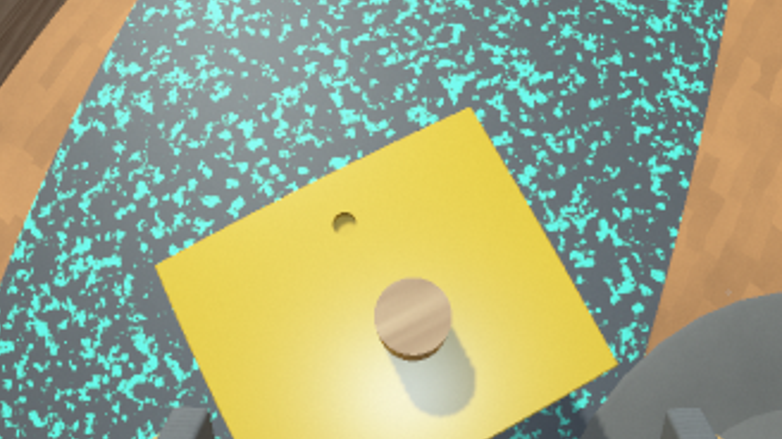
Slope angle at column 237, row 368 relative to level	0°
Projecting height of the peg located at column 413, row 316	0.8 in
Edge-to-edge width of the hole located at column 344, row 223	0.3 in
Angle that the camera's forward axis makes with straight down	16°
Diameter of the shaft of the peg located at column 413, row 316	0.8 in
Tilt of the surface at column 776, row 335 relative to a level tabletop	20°
